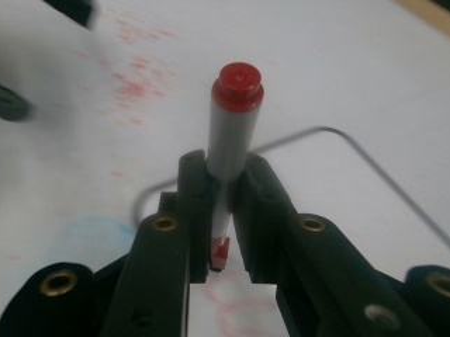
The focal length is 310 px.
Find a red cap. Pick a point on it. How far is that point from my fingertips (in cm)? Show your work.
Where the fingertips would meet: at (219, 186), depth ≈ 11.2 cm
Red cap: at (238, 89), depth ≈ 6.7 cm
Forward = object depth - fingertip depth = 6.7 - 11.2 = -4.5 cm
Right of the fingertips ≈ 0.1 cm
Down from the fingertips ≈ -2.4 cm
Straight-line distance = sqrt(forward^2 + right^2 + down^2) = sqrt((-4.5)^2 + 0.1^2 + (-2.4)^2) = 5.1 cm
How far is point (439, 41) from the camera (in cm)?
31.1
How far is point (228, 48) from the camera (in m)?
0.272
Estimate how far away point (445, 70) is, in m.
0.282
